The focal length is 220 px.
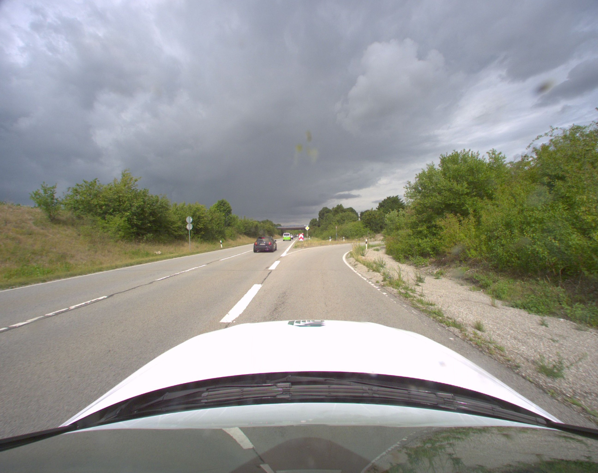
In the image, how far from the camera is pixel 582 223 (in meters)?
5.94

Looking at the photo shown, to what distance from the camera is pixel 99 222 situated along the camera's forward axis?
1682cm

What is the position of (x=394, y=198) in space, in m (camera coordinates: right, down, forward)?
(24.81, -9.73, 60.62)

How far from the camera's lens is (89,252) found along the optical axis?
14.1 m

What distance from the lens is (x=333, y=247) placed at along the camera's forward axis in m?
25.3

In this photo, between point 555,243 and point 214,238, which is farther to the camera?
point 214,238

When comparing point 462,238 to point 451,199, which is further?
point 451,199

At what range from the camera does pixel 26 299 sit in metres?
5.42

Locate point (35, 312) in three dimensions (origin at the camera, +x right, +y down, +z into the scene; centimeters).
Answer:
(-538, 153, 450)

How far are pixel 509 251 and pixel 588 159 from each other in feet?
15.0

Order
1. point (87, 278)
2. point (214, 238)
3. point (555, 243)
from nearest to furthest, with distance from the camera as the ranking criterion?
1. point (555, 243)
2. point (87, 278)
3. point (214, 238)

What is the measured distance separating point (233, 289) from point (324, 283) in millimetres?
2682

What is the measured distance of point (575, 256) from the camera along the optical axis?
5253 millimetres

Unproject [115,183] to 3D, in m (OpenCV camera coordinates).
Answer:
(-17.32, -4.76, 20.70)

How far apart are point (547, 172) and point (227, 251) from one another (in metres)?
20.7

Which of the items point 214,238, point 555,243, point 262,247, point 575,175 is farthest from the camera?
point 214,238

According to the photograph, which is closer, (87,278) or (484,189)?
(87,278)

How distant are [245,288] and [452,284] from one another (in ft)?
22.2

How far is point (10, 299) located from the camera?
18.1 feet

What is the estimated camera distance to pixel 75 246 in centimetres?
1395

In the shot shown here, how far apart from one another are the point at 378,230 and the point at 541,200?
139 feet

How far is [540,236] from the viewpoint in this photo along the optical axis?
5953mm

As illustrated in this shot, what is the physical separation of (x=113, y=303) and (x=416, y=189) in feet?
49.4
